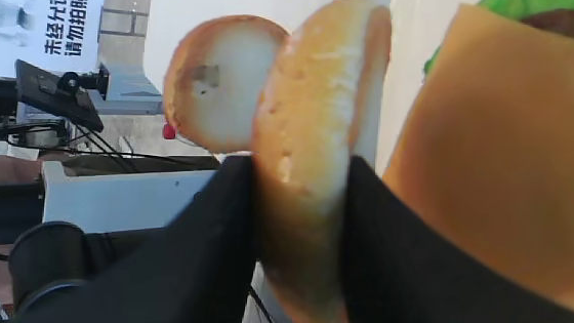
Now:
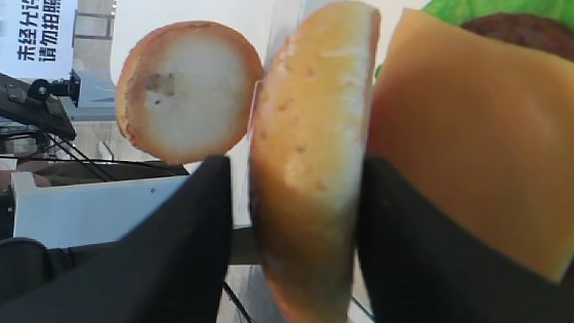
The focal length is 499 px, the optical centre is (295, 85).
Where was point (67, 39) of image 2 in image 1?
[92, 34]
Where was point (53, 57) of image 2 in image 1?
[79, 52]
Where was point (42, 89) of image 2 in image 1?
[72, 82]
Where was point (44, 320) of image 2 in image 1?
on the gripper
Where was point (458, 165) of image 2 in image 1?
[517, 154]
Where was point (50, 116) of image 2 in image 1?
[79, 108]
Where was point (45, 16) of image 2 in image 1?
[72, 12]
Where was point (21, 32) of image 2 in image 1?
[48, 26]
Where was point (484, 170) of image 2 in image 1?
[544, 158]
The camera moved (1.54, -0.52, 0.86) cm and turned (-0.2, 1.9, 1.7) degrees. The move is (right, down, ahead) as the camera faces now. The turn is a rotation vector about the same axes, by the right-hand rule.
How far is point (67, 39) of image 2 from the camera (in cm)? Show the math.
In image 1: (92, 34)
Lens distortion: small
Without the rotation = (92, 34) rotated by (0.2, -1.9, -1.7) degrees = (71, 38)
Shift in x = 71 - 67 = 4 px, too small to triangulate
Depth by eye ≈ 244.2 cm
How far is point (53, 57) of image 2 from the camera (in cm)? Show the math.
In image 1: (79, 52)
Lens distortion: small
Without the rotation = (79, 52) rotated by (0.2, -1.9, -1.7) degrees = (58, 57)
Shift in x = 58 - 53 = 5 px, too small to triangulate
Depth by eye ≈ 242.7 cm
